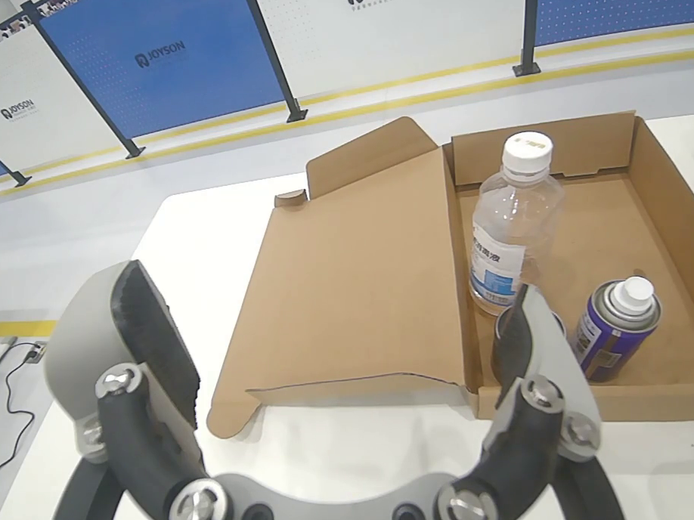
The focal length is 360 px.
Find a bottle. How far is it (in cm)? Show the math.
Location: (514, 229)
Edge pixels: (474, 209), (550, 235)
Size in the image = √((550 − 474)² + (235 − 209)²) = 80 px
Actual size ≈ 5.7 cm
Depth = focal length × actual size ÷ size in the image = 360 × 5.7 ÷ 80 = 25.6 cm
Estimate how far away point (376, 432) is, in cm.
33.2
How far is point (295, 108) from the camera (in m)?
2.460
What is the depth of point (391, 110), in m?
2.159
